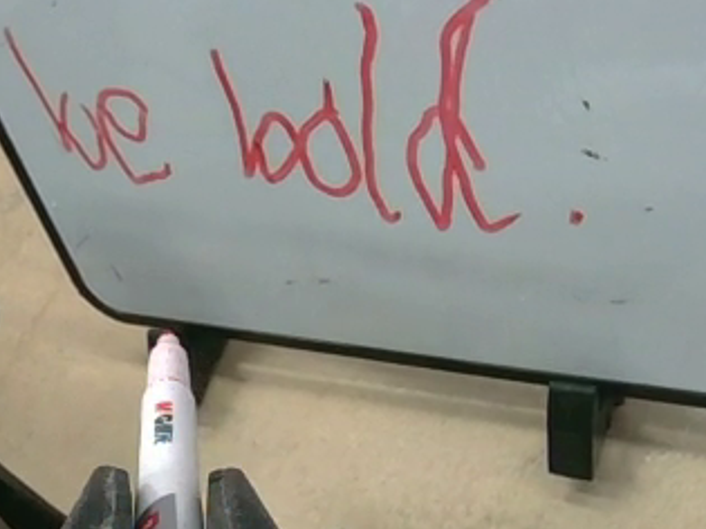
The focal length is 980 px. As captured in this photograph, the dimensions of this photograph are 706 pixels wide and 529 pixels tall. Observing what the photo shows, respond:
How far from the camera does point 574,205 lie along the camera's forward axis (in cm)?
26.0

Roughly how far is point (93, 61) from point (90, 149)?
36mm

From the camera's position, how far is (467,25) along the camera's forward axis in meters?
0.241

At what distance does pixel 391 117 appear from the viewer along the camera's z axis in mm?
267

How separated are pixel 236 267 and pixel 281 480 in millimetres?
79

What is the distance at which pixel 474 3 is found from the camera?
0.237 metres

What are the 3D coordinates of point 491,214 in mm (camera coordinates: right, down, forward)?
(35, -13, 273)

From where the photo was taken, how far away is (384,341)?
0.325m

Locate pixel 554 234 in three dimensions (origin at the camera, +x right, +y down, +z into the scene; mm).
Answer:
(51, -7, 269)

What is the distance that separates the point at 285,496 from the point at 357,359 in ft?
0.184

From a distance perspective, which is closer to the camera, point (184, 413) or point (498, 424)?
point (184, 413)

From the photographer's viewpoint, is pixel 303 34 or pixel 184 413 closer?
pixel 184 413

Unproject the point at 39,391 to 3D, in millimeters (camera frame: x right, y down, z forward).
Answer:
(-140, 56, 417)

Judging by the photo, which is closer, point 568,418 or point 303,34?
point 303,34

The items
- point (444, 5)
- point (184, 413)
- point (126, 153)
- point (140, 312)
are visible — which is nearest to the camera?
point (184, 413)

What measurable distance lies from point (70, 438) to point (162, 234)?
0.114 meters

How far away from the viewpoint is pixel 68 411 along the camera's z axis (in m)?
0.404

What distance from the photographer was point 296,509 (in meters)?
0.337

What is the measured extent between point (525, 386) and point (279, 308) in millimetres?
85

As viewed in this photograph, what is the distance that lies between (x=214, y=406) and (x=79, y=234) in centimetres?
8.4

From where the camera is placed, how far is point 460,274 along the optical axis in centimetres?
29.2

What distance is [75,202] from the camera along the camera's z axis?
348 mm

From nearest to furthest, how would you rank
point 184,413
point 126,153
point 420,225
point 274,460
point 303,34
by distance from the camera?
point 184,413, point 303,34, point 420,225, point 126,153, point 274,460
